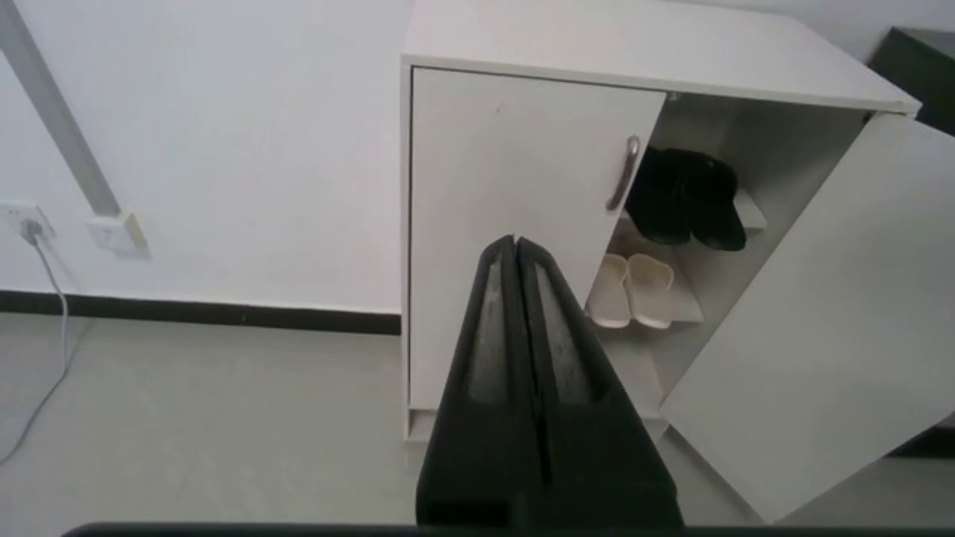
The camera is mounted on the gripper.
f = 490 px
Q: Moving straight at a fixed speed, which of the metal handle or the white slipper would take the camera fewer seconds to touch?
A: The metal handle
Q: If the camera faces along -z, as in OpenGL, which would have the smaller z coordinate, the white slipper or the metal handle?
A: The white slipper
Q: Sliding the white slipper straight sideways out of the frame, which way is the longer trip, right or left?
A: Left
